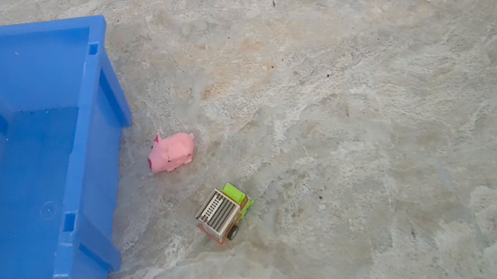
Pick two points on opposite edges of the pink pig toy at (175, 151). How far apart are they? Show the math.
Real size ≈ 4.1 cm
Endpoints: (149, 154), (193, 150)
Size in the image = √((193 - 149)² + (154 - 150)²) = 44 px
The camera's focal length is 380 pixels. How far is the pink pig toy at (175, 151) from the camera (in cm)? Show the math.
Distance = focal length · real size / size in the image = 380 · 4.1 / 44 = 35.4 cm
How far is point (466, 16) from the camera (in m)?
0.428
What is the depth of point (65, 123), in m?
0.412
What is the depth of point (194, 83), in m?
0.424
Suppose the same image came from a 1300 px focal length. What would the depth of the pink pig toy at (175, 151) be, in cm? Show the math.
Distance = focal length · real size / size in the image = 1300 · 4.1 / 44 = 121.1 cm
